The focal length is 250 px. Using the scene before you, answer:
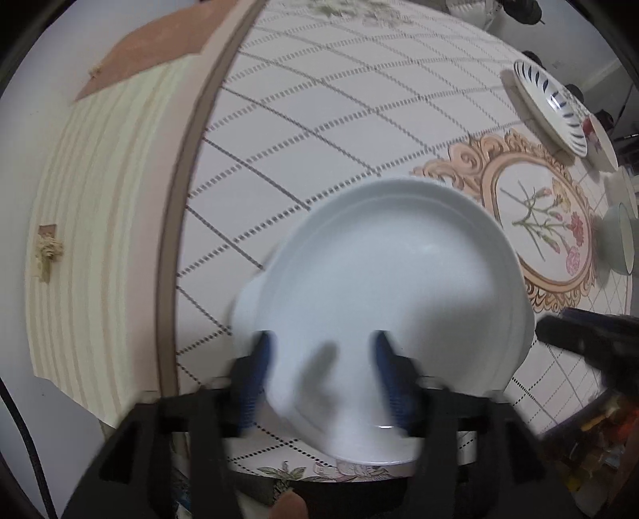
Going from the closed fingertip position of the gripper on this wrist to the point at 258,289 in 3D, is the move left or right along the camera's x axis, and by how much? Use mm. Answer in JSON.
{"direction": "left", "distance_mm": 34}

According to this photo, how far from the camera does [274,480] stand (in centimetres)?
16.9

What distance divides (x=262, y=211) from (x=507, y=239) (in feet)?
0.59

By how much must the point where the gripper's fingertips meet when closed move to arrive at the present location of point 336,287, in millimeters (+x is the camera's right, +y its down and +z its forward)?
(11, -24, 31)

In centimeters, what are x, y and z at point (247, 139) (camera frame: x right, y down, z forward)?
(-6.3, -11.2, 18.1)

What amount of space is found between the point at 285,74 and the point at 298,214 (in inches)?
6.10

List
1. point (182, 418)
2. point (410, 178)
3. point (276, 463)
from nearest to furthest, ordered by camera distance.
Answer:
point (182, 418)
point (410, 178)
point (276, 463)

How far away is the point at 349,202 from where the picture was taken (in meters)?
0.14

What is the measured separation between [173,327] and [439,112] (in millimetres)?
316

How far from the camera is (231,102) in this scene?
182 mm

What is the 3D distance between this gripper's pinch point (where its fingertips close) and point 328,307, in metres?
0.03

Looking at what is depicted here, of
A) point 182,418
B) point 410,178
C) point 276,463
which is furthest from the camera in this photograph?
point 276,463

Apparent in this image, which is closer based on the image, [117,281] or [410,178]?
[410,178]

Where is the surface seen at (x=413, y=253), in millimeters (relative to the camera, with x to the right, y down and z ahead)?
(63, -12, 159)

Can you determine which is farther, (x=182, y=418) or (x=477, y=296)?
(x=477, y=296)

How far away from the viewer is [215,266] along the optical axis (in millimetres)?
177

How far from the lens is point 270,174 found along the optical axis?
0.590ft

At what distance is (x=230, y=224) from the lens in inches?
7.01

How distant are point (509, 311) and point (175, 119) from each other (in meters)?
0.34

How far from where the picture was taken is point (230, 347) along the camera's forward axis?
17.5 centimetres

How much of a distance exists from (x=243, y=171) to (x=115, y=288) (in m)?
0.17

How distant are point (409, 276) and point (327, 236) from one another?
0.213ft

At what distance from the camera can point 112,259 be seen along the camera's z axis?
17.5 cm

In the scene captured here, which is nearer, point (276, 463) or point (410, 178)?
point (410, 178)

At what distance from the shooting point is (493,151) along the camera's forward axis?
0.608 feet

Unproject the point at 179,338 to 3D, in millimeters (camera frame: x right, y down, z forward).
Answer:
(-118, 56, 174)

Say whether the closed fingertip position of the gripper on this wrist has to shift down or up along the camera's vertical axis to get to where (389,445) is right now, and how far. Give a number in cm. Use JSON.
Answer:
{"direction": "down", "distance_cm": 8.9}
